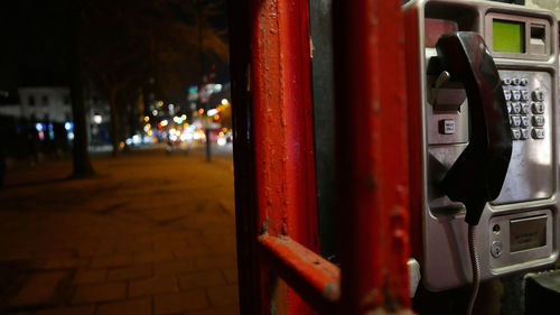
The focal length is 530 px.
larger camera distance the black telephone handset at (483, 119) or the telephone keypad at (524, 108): The telephone keypad
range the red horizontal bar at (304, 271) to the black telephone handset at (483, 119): 0.267 m
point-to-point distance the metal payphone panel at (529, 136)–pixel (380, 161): 0.382 m
